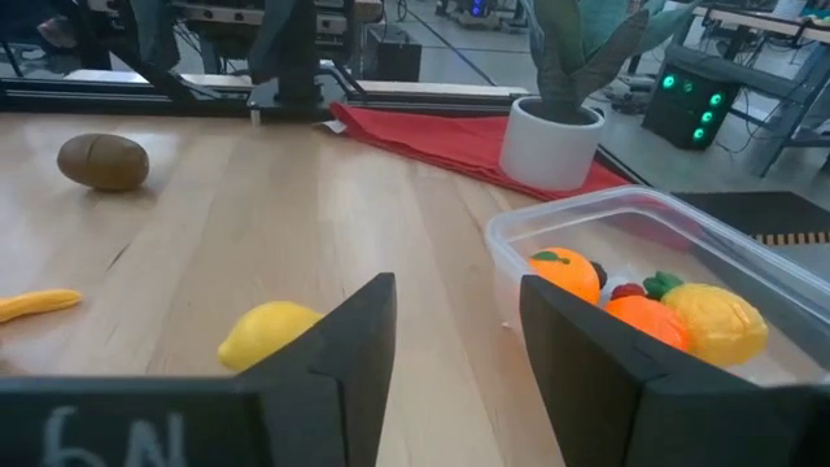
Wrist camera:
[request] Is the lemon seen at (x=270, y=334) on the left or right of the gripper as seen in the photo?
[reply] left
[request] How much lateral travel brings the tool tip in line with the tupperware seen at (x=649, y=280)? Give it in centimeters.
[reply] right by 16.1 centimeters
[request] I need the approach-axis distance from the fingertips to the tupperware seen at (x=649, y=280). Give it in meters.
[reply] 0.178 meters
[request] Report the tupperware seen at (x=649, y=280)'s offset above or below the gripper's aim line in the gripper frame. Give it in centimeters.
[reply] down by 8.7 centimeters
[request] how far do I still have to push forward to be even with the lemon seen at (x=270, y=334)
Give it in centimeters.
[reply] 9.2 centimeters
